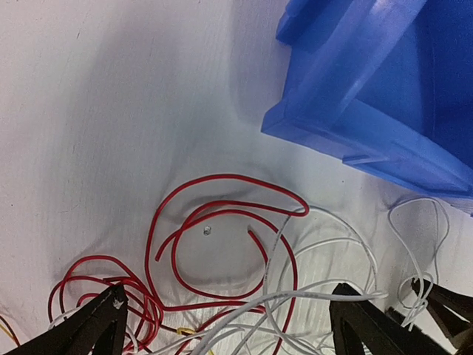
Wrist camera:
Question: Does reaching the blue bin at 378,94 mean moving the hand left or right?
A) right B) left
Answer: A

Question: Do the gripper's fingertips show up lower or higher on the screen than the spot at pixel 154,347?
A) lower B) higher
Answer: B

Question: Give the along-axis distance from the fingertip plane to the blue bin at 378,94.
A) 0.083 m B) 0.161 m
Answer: A

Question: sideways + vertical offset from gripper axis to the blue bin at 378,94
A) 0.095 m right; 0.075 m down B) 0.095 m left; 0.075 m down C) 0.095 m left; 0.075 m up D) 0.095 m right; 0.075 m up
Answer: D

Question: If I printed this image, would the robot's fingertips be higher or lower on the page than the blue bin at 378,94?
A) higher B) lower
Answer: B

